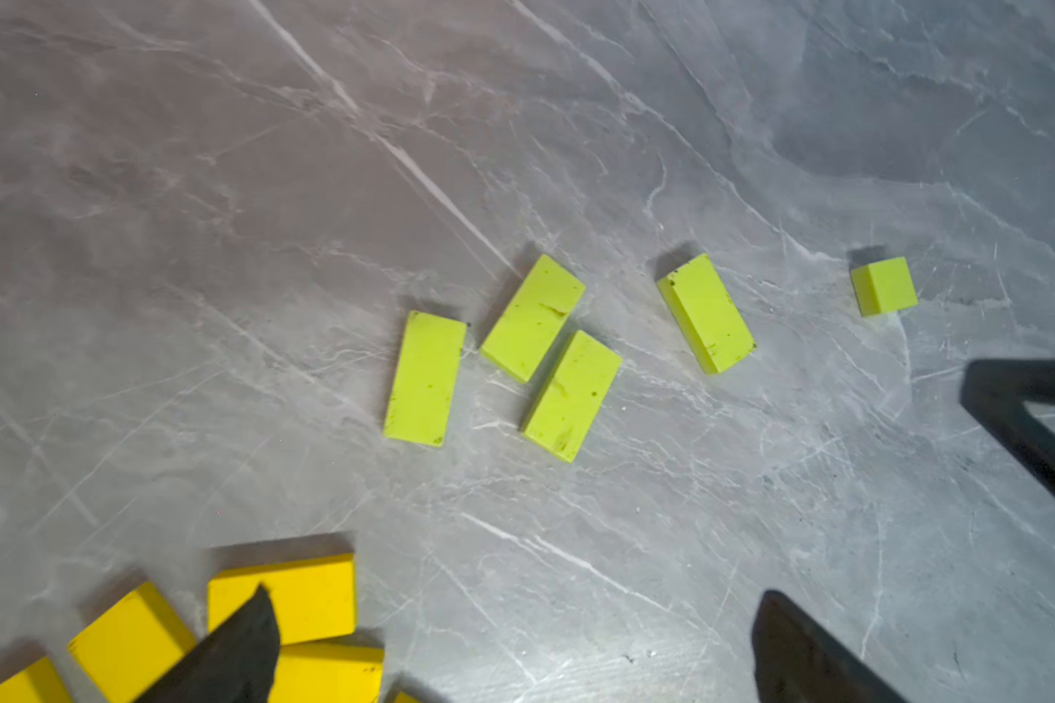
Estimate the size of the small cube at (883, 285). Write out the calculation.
True size ≈ 3.1 cm
Endpoints: (878, 261), (890, 312)
Size in the image = sqrt((890 - 878)^2 + (312 - 261)^2) = 52 px
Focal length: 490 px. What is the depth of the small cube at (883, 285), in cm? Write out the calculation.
Distance from the camera = focal length * true size / size in the image = 490 * 3.1 / 52 = 29.2 cm
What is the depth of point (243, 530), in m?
0.229
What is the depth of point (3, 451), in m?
0.215
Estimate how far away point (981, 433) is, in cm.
31.9
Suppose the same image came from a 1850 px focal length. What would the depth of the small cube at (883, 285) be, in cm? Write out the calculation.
Distance from the camera = focal length * true size / size in the image = 1850 * 3.1 / 52 = 110.3 cm
